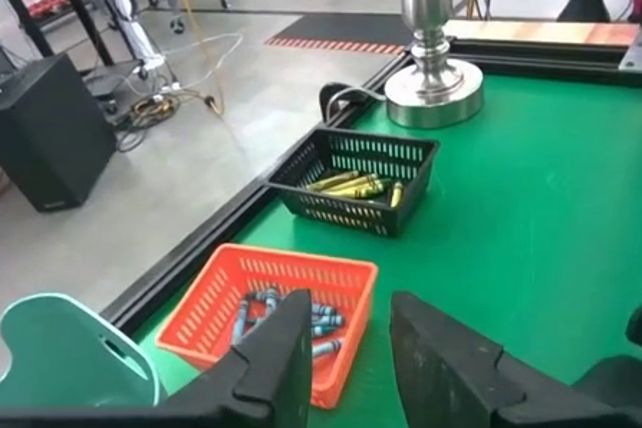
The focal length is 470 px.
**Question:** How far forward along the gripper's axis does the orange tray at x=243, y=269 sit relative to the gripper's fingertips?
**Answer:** Looks like 296 millimetres.

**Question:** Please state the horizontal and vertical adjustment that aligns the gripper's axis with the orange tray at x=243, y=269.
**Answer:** The gripper should go 73 millimetres left and 126 millimetres down.

